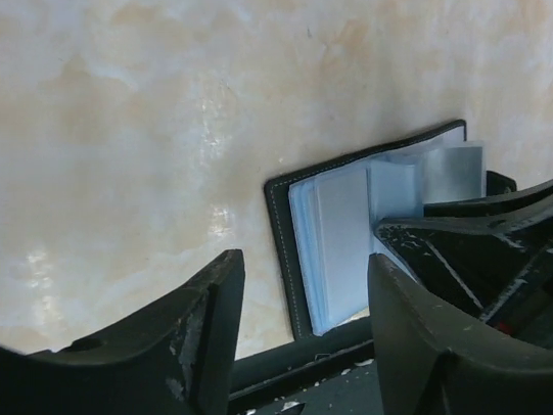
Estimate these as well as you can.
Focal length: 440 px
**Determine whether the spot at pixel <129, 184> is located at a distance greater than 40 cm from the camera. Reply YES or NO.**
NO

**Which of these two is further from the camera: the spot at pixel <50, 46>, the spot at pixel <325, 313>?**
the spot at pixel <325, 313>

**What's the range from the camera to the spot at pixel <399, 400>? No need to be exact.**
around 10 cm

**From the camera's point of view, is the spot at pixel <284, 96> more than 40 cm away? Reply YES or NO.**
NO

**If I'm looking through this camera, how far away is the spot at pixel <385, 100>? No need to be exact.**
around 26 cm

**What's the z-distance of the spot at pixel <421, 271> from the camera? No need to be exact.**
around 25 cm

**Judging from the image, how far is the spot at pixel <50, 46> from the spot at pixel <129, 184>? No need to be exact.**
around 6 cm

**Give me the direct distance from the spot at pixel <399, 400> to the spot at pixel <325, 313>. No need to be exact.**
around 17 cm

